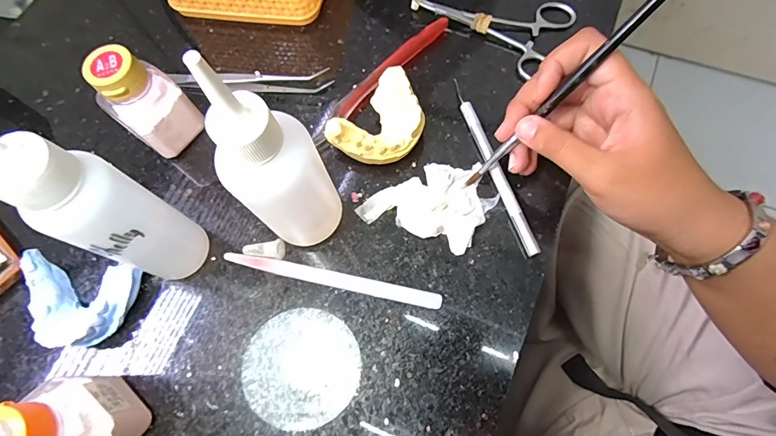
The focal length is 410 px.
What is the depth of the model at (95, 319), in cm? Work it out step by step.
Opposite edges: (22, 273), (143, 273)
True span across the view: about 7.4 cm
Apparent span = 143 - 22 = 121 px
Depth = focal length * true span / apparent span = 410 * 7.4 / 121 = 25.1 cm
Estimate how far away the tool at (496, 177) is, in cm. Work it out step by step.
Opposite edges: (452, 79), (534, 254)
True span across the view: about 12.8 cm
Apparent span = sqrt((534 - 452)^2 + (254 - 79)^2) = 193 px
Depth = focal length * true span / apparent span = 410 * 12.8 / 193 = 27.2 cm
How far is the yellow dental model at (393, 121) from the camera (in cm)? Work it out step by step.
Opposite edges: (326, 140), (405, 70)
True span across the view: about 7.1 cm
Apparent span = sqrt((405 - 326)^2 + (140 - 70)^2) = 106 px
Depth = focal length * true span / apparent span = 410 * 7.1 / 106 = 27.5 cm
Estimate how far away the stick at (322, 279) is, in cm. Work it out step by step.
Opposite edges: (223, 254), (441, 303)
True span across the view: about 13.8 cm
Apparent span = sqrt((441 - 223)^2 + (303 - 254)^2) = 223 px
Depth = focal length * true span / apparent span = 410 * 13.8 / 223 = 25.4 cm
